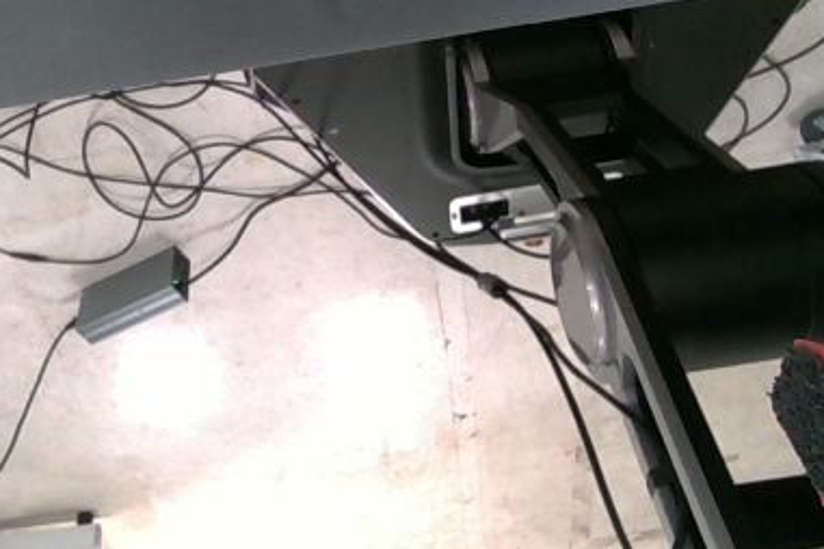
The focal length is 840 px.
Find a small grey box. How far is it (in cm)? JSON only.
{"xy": [152, 286], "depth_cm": 130.2}
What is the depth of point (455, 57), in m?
0.837
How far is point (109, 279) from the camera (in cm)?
135.0
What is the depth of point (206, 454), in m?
1.610
